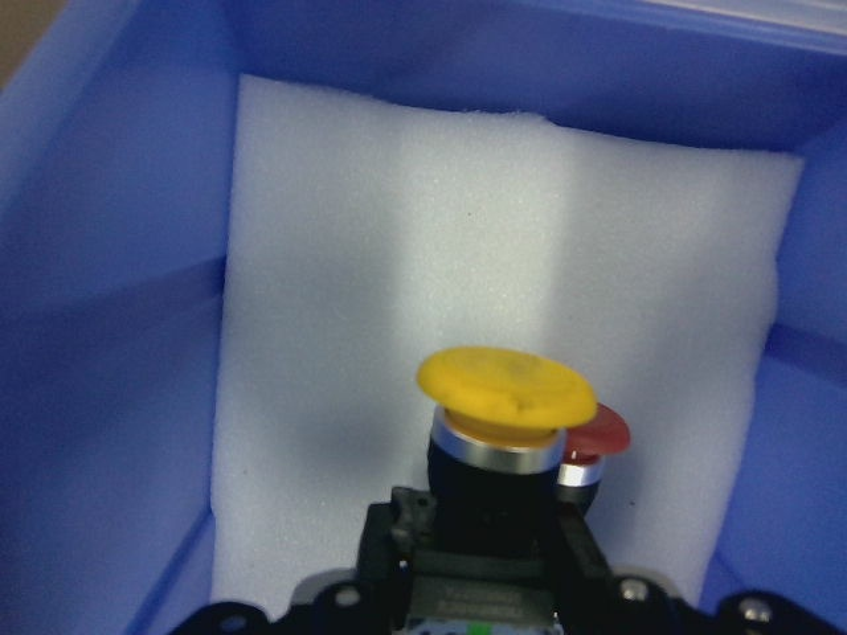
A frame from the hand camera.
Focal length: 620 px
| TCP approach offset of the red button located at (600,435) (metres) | 0.018 |
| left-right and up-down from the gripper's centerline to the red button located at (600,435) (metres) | right 0.038, up 0.022 |
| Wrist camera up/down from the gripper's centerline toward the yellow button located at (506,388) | up |
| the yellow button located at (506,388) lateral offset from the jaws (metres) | right 0.007 |
